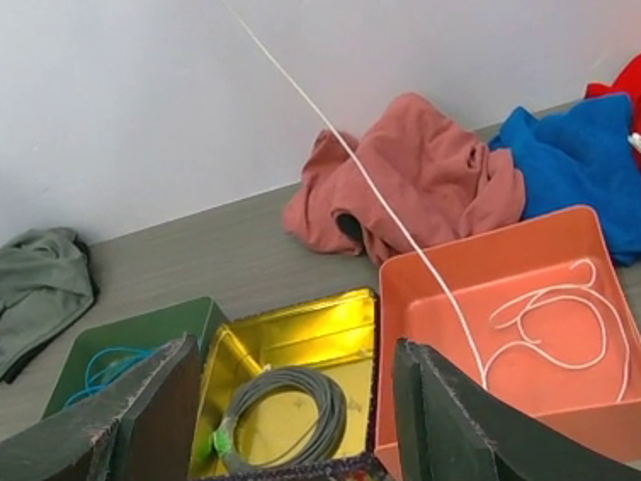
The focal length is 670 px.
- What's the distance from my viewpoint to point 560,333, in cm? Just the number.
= 52.5
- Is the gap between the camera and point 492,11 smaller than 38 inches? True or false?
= true
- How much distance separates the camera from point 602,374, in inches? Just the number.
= 19.0
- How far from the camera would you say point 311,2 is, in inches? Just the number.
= 28.0
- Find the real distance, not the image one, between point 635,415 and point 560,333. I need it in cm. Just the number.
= 13.1
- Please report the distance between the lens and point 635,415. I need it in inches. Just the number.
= 15.7
